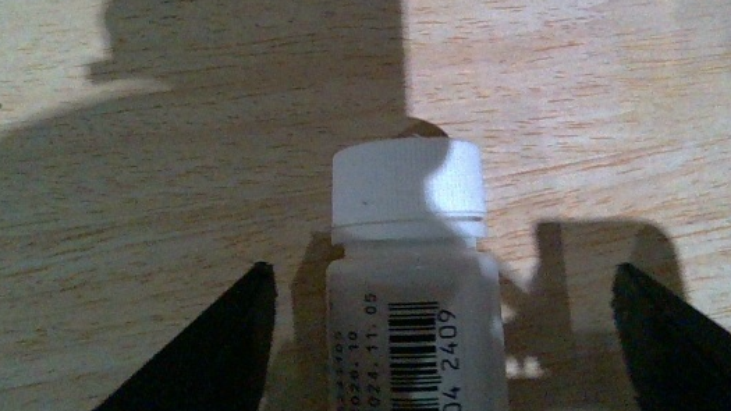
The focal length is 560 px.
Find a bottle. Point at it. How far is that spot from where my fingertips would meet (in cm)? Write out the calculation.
Where the fingertips would meet: at (442, 284), depth ≈ 10.0 cm
Bottle: at (412, 364), depth ≈ 8.2 cm
Ahead = object depth - fingertip depth = 8.2 - 10.0 = -1.8 cm
Right of the fingertips ≈ -0.6 cm
Down from the fingertips ≈ 0.8 cm
Straight-line distance = √(ahead² + right² + down²) = √((-1.8)² + (-0.6)² + 0.8²) = 2.1 cm
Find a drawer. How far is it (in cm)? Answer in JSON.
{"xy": [579, 2], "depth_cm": 12.5}
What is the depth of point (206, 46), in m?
0.12
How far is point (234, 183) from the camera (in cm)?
11.4
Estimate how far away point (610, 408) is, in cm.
11.0
